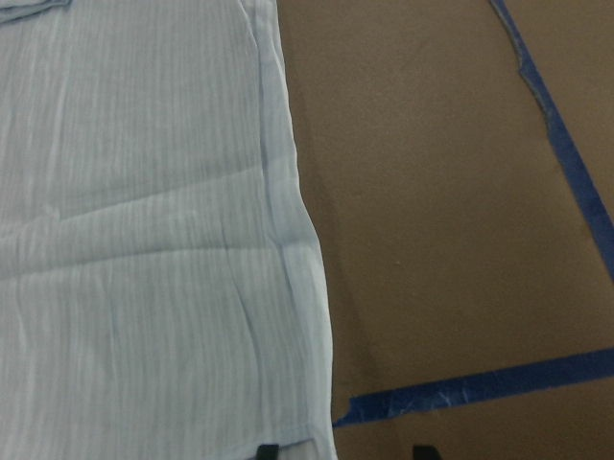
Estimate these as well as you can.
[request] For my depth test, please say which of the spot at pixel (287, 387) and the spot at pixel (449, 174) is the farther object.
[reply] spot at pixel (449, 174)
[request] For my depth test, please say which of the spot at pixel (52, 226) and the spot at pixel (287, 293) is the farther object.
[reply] spot at pixel (52, 226)
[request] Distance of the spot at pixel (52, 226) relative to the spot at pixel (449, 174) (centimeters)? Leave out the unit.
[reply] 20.0
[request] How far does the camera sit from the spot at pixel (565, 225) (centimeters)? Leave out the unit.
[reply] 19.1
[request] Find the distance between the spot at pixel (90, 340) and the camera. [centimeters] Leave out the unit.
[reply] 20.1
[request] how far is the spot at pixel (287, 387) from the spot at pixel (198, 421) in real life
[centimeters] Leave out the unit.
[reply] 3.9
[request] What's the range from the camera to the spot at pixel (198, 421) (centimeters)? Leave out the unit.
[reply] 18.1
